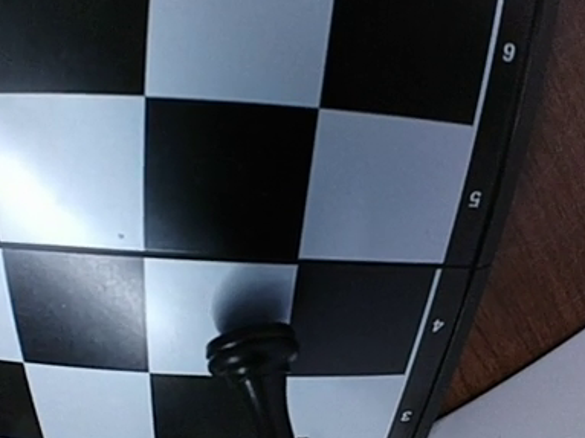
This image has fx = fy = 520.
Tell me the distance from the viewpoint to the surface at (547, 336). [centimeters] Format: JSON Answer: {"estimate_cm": 15.0}
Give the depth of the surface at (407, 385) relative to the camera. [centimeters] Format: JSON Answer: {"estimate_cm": 12.8}
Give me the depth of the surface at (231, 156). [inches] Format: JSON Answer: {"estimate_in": 3.7}
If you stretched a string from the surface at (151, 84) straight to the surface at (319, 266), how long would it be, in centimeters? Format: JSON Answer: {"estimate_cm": 5.0}
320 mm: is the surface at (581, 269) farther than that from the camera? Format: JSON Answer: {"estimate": false}
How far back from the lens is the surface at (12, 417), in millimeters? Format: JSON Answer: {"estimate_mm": 119}
